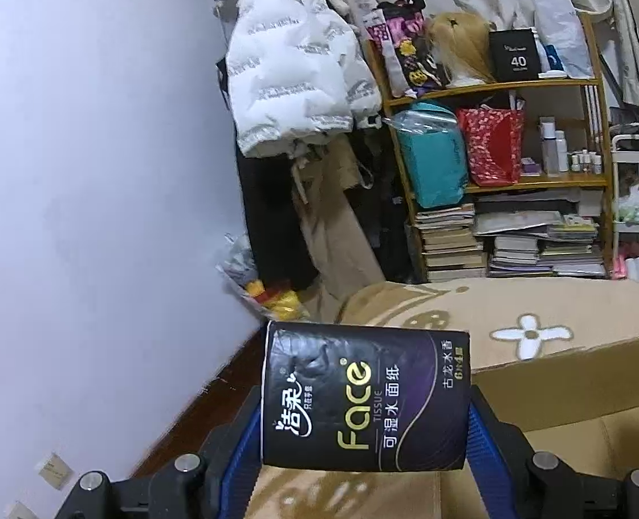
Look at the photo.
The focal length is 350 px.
### How far apart are the black tissue pack at <365, 401> and the open box at <628, 404> in real space, point to point? Answer in a sentence.
The segment joining the black tissue pack at <365, 401> and the open box at <628, 404> has a length of 342 millimeters.

### Now determine: the white cart at <638, 209> or the black tissue pack at <365, 401>, which is farther from the camera? Answer in a sentence.
Between the white cart at <638, 209> and the black tissue pack at <365, 401>, the greater distance from the camera belongs to the white cart.

### Does the hanging white jacket at <291, 67> fall at a range of less than 410 millimeters from the camera? Return a boolean.
false

### Is point <187, 319> at a shallower depth than the wooden shelf at <544, 182>? Return a boolean.
false

### Between the open box at <628, 404> and point <389, 372>, which is further from where the shot was taken? Answer in a sentence.
Measured from the camera, the farther of point <389, 372> and the open box at <628, 404> is the open box at <628, 404>.

### farther from camera: point <415, 219> or point <503, 120>? Answer in a sentence.
From the camera's viewpoint, the farther of point <415, 219> and point <503, 120> is point <415, 219>.

### Compute the depth of point <180, 405> in camera coordinates. Answer in a sentence.
Measured from the camera, point <180, 405> is 1050 millimeters away.

### How far does the camera sit from point <310, 223>? Answer in a sentence.
Measured from the camera, point <310, 223> is 1132 millimeters away.

